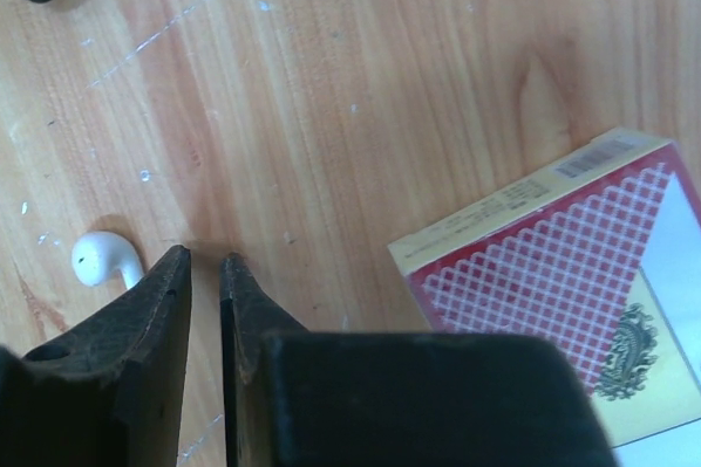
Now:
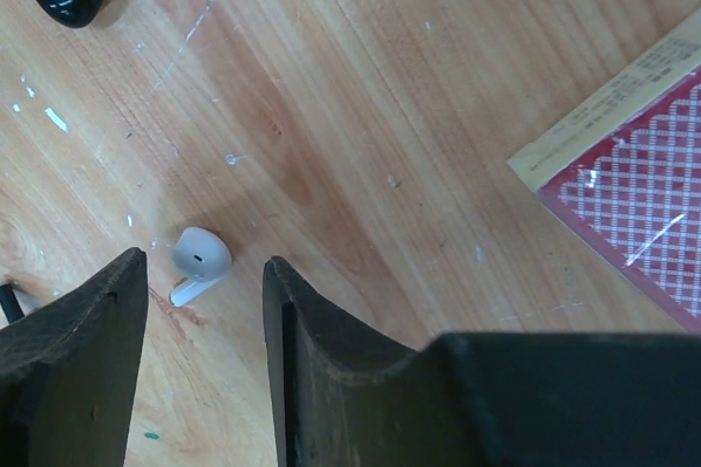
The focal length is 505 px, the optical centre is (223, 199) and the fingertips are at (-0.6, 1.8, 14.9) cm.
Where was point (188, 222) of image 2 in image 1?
[84, 225]
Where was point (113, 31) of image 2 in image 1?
[67, 17]
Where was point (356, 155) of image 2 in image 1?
[263, 204]
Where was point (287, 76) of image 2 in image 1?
[221, 113]
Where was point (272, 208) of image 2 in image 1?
[171, 233]
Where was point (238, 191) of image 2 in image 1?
[143, 208]
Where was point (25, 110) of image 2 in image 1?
out of view
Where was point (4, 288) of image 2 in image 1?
out of view
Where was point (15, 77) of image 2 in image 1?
out of view
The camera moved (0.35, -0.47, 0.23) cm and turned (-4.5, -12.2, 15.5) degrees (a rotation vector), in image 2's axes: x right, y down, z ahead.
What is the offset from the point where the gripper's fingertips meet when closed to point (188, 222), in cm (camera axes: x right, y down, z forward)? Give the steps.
In image 1: (84, 225)
Lens distortion: small
Corrected for the turn = (84, 225) rotated by (4.5, 12.2, -15.5) degrees = (200, 206)
Shift in y = 206 - 222 = -16 px
Pixels from centre = 206 - 199 = 7 px
Depth = (focal length * move down - pixels from centre * move ahead) / shift = (505 * (-0.47) - 7 * 0.23) / (-16) = (-237.35 - 1.61) / (-16) = -238.96 / (-16) = 14.9 cm
Right of the camera = (x - centre x) * depth / focal length = (188 - 223) * 14.9 / 505 = -1.0 cm
Down from the camera = (y - centre y) * depth / focal length = (222 - 199) * 14.9 / 505 = 0.7 cm
Offset = (right, down, depth) - fingertips = (-1.0, 0.7, 14.9) - (-0.6, 1.8, 14.9) = (-0.4, -1.1, 0.0) cm
If I closed now, would that point be between the fingertips? maybe
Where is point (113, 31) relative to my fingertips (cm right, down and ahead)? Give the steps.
In image 1: (67, 17)
Lens distortion: small, but the shift is too small to rely on once the turn is undone
Depth ≈ 13.6 cm
Right of the camera = (x - centre x) * depth / focal length = (113 - 223) * 13.6 / 505 = -3.0 cm
Down from the camera = (y - centre y) * depth / focal length = (31 - 199) * 13.6 / 505 = -4.5 cm
Offset = (right, down, depth) - fingertips = (-3.0, -4.5, 13.6) - (-0.6, 1.8, 14.9) = (-2.4, -6.3, -1.3) cm
If I closed now, would that point be between the fingertips? no
